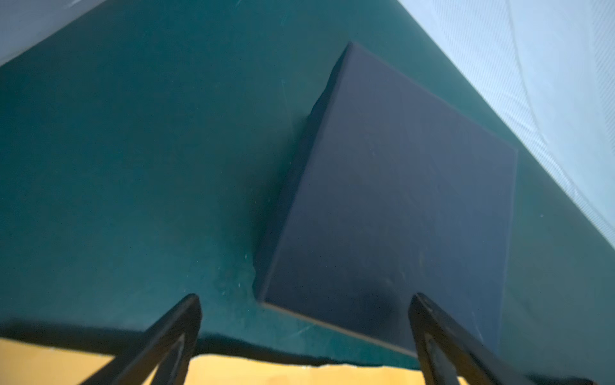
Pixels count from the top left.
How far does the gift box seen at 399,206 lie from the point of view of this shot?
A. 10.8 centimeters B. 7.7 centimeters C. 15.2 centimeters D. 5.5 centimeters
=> A
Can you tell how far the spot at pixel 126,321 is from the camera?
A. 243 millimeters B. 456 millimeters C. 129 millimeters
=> C
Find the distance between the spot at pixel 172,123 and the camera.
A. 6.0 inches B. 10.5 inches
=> A
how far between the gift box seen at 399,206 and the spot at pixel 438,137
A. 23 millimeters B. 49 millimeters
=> B
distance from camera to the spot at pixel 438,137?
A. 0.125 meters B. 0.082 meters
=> A
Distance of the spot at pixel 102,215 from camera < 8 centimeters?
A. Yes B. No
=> B
